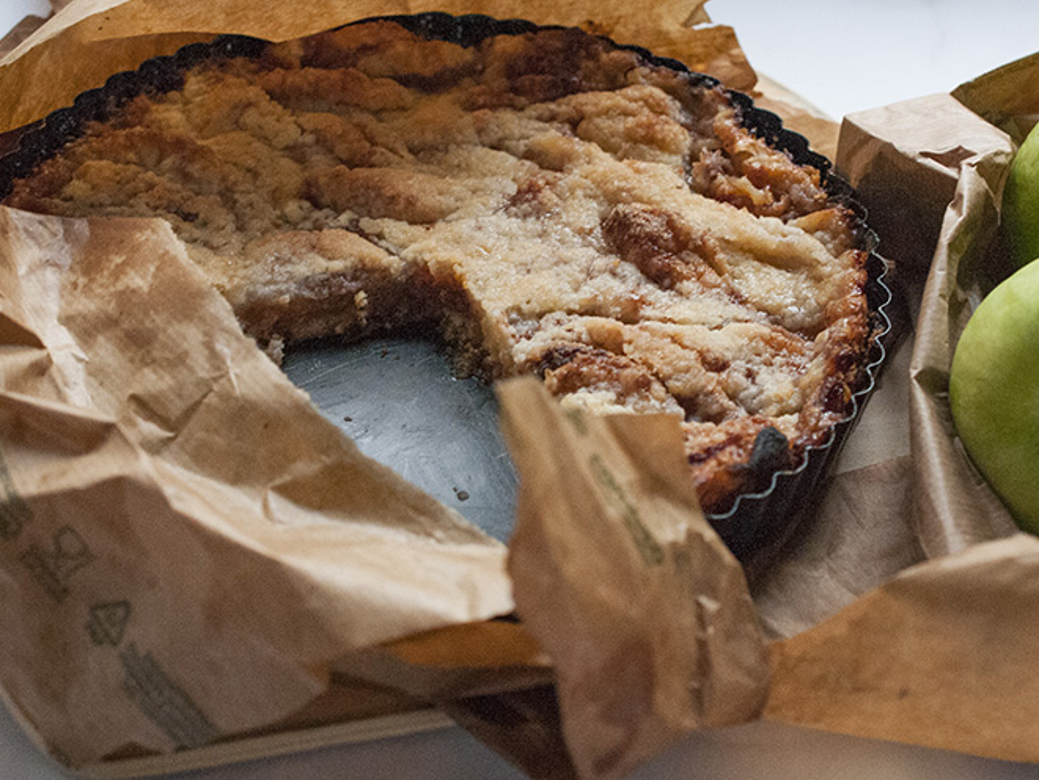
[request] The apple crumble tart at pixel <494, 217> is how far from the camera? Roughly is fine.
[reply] 51 cm
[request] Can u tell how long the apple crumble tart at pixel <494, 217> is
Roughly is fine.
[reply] 23 cm
